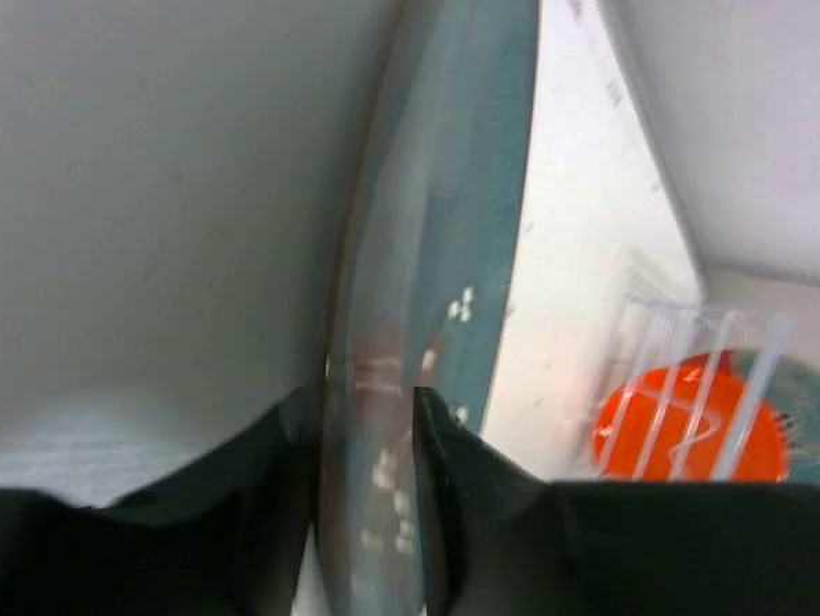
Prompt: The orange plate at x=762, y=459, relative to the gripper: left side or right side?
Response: right

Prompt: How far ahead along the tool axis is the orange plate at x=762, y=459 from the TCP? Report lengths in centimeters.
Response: about 12.3 cm

